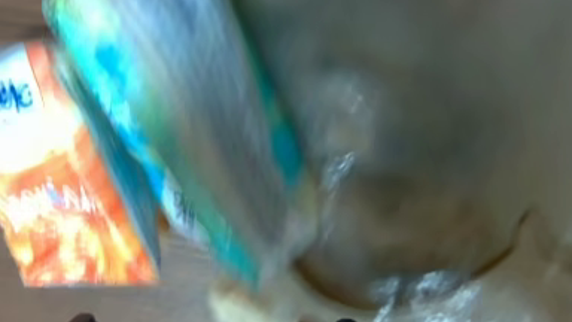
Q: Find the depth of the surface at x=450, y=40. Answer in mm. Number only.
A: 130
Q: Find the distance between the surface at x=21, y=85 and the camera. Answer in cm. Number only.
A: 11.5
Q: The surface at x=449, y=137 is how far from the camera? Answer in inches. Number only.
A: 5.7
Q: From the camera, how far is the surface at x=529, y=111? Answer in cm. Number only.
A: 13.8
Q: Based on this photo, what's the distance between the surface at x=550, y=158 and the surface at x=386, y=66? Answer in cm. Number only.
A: 5.4
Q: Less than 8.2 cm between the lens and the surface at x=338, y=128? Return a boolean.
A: False
